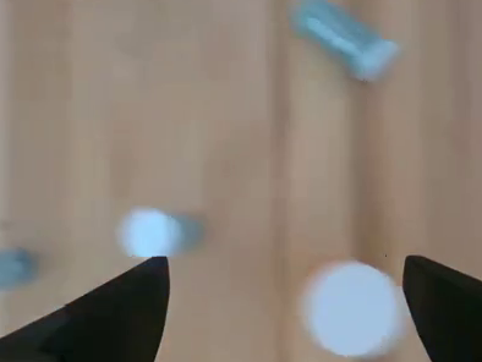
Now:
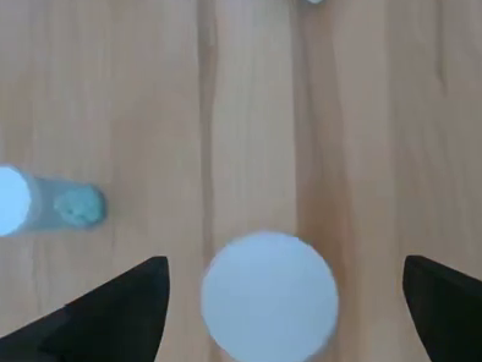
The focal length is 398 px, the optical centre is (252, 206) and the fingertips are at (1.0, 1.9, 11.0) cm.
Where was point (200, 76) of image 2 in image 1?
[275, 136]
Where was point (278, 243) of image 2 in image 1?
[364, 274]
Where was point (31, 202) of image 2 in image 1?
[165, 232]
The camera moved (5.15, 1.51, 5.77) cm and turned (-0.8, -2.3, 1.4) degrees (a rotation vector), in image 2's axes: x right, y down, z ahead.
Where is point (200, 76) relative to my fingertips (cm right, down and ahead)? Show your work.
Same point in image 1: (275, 136)
Lens distortion: small
Corrected for the turn = (275, 136) rotated by (0.8, 2.3, -1.4) degrees = (289, 129)
Parallax in x = 289 − 200 = 89 px
Pixels from centre = 289 − 252 = 37 px
Depth = (focal length × move right − pixels from centre × move ahead) ÷ parallax = (398 × 5.15 − 37 × 5.77) ÷ 89 = (2049.7 − 213.49) ÷ 89 = 1836.21 ÷ 89 = 20.6 cm
Right of the camera = (x − centre x) × depth ÷ focal length = (200 − 252) × 20.6 ÷ 398 = -2.7 cm
Down from the camera = (y − centre y) × depth ÷ focal length = (76 − 206) × 20.6 ÷ 398 = -6.7 cm
From the fingertips = (right, down, depth) − fingertips = (-2.7, -6.7, 20.6) − (1.0, 1.9, 11.0) = (-3.7, -8.6, 9.6) cm
Would closing now pinch that exact spot? no
